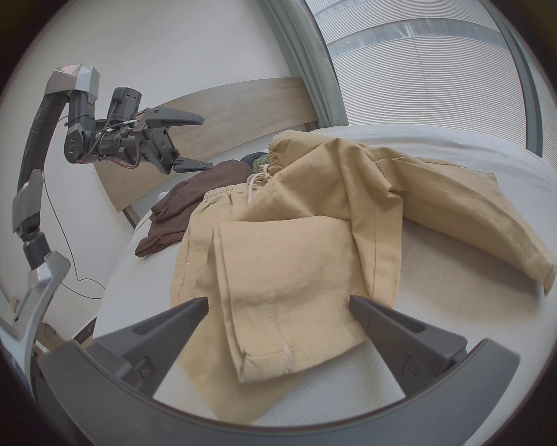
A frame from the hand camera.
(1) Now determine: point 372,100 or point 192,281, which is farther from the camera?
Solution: point 372,100
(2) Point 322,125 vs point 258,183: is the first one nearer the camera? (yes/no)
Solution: no
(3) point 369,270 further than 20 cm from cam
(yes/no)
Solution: no
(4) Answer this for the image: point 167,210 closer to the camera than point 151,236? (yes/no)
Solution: no
